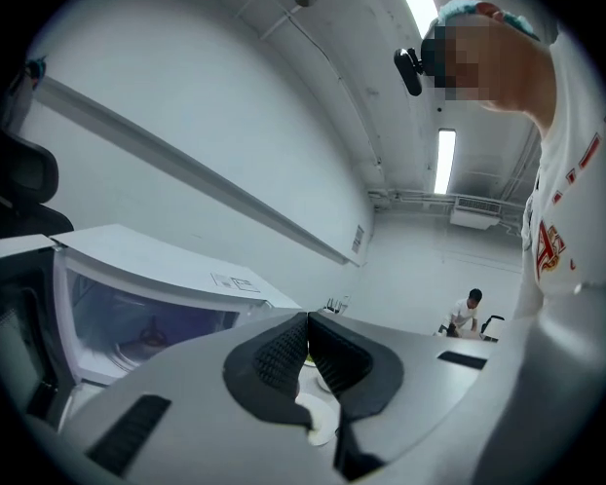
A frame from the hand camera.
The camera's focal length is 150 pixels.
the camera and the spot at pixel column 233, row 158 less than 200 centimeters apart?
Yes
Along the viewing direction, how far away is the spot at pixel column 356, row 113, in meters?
It's roughly 1.500 meters from the lens.
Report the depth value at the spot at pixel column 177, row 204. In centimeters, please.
90.1 centimeters from the camera.
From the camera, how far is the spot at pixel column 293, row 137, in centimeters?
Maybe 138.4 centimeters.
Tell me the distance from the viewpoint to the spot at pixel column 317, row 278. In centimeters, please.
Somewhere near 232.9 centimeters.
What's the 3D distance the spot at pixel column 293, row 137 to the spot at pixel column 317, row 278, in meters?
Somewhere around 1.977 meters.
